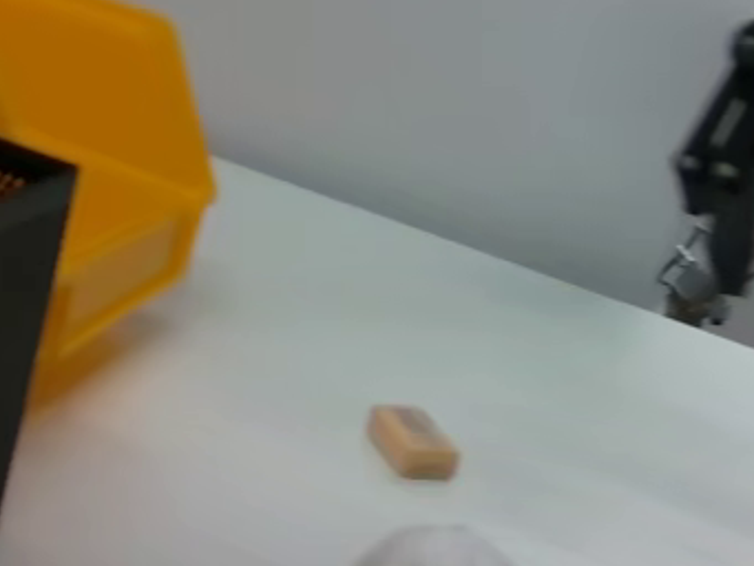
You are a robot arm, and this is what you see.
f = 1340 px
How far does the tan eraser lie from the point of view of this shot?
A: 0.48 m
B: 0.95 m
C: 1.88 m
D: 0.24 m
A

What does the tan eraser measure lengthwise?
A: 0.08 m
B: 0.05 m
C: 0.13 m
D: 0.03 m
D

